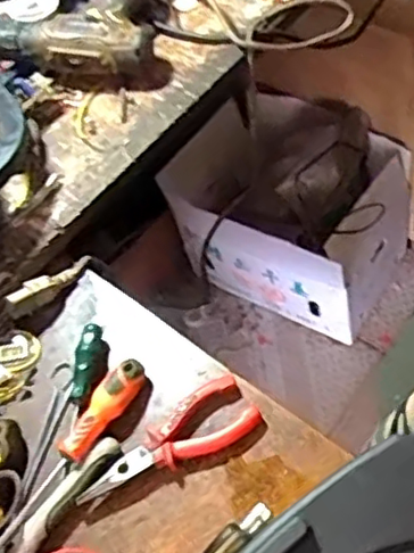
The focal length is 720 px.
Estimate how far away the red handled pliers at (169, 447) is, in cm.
55.9
